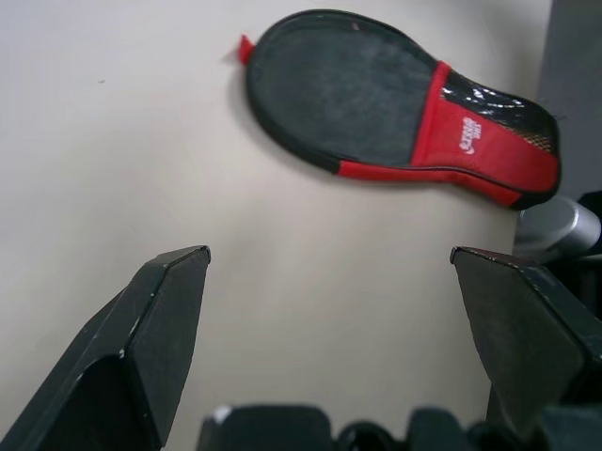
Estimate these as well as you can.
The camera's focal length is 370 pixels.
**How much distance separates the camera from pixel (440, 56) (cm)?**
About 35.6 cm.

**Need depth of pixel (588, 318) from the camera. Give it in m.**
Around 0.063 m.

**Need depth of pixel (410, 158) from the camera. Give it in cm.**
The depth is 28.4 cm.

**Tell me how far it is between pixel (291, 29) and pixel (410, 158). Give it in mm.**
roughly 149 mm

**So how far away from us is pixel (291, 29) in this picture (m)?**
Pixel (291, 29) sits about 0.311 m away.

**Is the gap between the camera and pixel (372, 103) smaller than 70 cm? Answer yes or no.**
Yes.

